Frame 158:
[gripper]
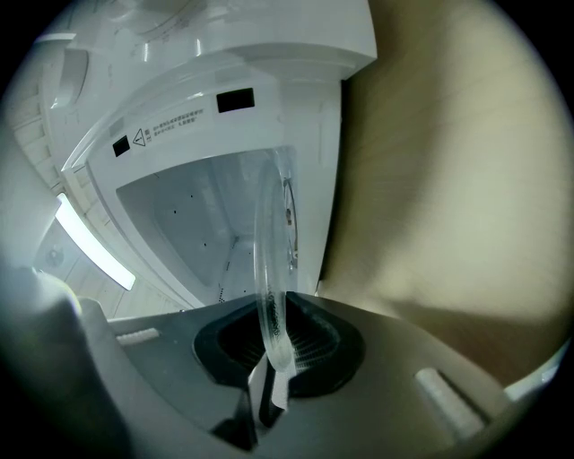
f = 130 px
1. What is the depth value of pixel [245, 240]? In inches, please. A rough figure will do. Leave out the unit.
17
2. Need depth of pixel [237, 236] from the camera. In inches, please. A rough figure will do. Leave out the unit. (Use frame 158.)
17
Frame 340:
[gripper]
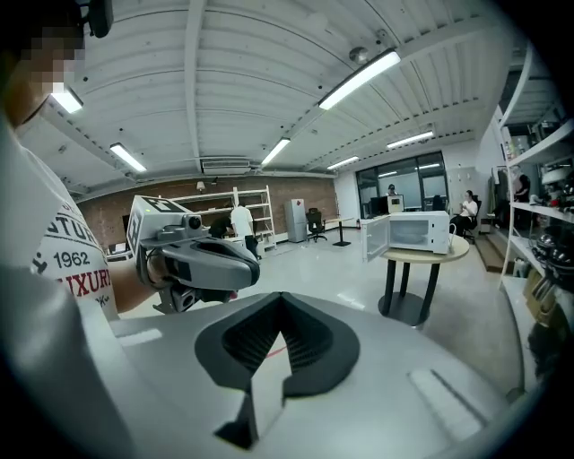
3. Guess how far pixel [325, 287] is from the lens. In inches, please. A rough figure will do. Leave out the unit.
77
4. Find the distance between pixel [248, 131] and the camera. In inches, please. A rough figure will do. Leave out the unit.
101
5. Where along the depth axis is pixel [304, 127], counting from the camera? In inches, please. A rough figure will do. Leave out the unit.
94
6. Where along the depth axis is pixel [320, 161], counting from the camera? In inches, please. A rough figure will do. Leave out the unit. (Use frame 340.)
188
